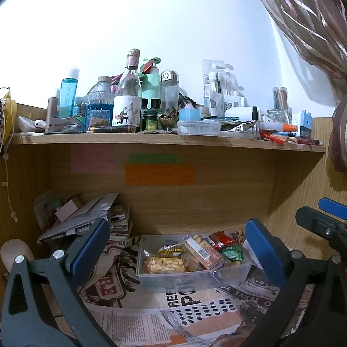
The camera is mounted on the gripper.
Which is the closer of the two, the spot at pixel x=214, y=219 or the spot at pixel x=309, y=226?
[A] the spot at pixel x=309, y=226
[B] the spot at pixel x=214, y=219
[A] the spot at pixel x=309, y=226
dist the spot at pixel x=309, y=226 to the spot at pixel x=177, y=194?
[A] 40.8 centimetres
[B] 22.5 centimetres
[A] 40.8 centimetres
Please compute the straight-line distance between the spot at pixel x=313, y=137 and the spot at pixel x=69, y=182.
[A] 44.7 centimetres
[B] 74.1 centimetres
[B] 74.1 centimetres
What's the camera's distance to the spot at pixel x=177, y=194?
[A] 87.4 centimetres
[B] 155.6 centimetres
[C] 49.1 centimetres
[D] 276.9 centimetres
[C] 49.1 centimetres
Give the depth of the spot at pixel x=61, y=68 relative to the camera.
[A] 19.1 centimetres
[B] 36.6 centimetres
[B] 36.6 centimetres
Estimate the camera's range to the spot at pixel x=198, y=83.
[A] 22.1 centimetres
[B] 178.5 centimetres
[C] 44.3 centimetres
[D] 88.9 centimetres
[C] 44.3 centimetres
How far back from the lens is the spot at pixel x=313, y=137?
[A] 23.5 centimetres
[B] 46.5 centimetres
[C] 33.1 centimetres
[C] 33.1 centimetres
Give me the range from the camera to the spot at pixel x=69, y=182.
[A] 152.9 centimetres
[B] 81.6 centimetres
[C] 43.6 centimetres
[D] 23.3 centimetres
[C] 43.6 centimetres
